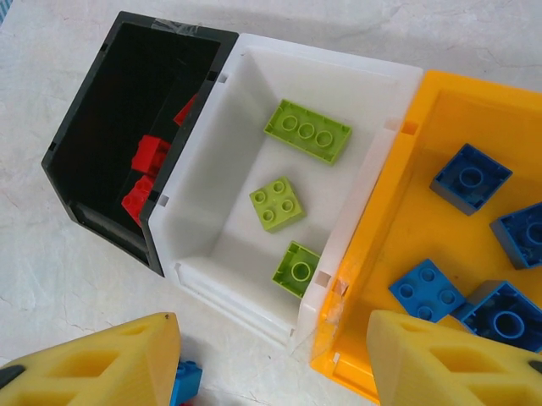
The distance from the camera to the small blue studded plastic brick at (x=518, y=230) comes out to 19cm.
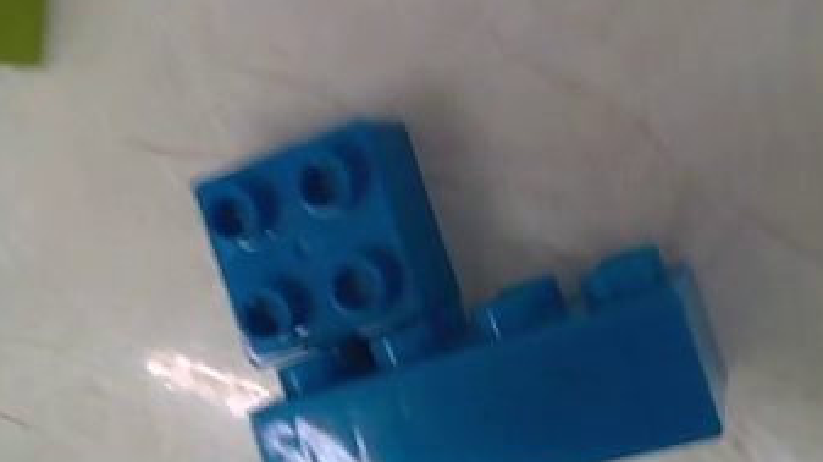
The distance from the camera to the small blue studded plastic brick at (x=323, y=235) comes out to 15cm.
